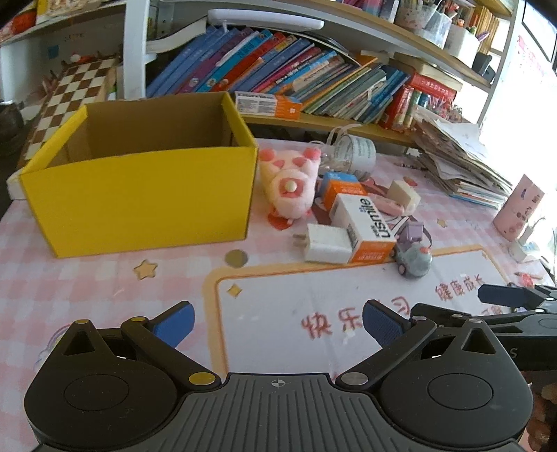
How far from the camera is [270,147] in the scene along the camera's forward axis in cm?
49.7

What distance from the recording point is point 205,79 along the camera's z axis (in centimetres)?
47.7

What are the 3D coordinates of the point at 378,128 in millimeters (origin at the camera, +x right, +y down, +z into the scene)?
(277, -314, 647)

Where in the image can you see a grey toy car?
(414, 253)

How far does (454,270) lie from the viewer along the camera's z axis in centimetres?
34.4

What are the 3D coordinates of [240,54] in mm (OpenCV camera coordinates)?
(-86, -401, 454)

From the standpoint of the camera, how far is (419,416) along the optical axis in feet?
0.137

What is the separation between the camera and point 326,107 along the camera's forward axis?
0.588m

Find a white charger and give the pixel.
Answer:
(326, 243)

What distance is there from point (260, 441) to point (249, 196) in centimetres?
23.9

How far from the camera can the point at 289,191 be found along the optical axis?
30.3cm

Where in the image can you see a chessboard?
[70,94]

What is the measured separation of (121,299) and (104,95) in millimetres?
423

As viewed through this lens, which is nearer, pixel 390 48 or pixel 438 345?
pixel 438 345

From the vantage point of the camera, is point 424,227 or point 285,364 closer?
point 285,364

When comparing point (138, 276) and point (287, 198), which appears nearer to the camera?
point (138, 276)

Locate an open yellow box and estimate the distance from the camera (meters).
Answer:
(139,194), 0.216 meters

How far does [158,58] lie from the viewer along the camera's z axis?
43.1 centimetres

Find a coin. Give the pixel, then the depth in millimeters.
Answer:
(236, 258), 284 millimeters

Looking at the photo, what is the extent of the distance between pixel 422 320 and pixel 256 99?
53.1cm

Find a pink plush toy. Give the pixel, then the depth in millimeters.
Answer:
[288, 183], 300 millimeters

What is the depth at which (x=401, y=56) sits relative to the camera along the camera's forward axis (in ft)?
1.895

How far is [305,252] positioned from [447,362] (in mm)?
238
